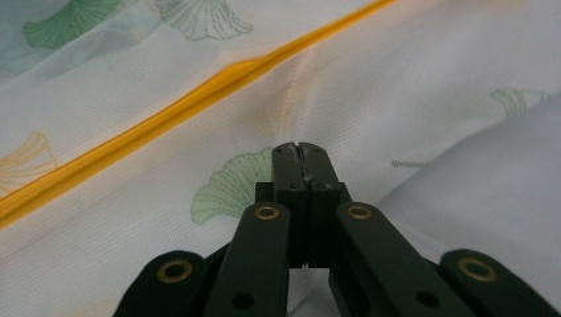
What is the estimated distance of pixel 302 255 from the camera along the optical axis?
81 mm

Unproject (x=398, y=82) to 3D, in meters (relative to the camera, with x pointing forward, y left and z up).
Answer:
(0.121, -0.050, 0.032)

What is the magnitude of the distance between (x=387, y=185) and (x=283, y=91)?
2.28 inches

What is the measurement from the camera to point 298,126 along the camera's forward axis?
0.12 metres

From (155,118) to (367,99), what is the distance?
9.7 centimetres

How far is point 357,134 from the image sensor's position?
0.372 ft

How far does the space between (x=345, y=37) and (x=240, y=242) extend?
107mm

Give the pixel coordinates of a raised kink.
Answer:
[248,69]

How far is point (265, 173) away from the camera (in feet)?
0.38

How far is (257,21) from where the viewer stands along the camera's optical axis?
14.6 cm

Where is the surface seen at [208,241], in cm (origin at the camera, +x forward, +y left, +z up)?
(10.1, 2.5, -2.9)

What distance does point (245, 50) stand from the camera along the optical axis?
0.14 m

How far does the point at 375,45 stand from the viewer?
12.7 centimetres

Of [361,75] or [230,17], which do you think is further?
[230,17]

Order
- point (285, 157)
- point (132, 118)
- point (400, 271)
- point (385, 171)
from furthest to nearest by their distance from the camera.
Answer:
point (132, 118), point (385, 171), point (285, 157), point (400, 271)

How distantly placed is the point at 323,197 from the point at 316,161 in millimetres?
17

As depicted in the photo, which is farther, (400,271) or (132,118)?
(132,118)

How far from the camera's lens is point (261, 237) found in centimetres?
6.2
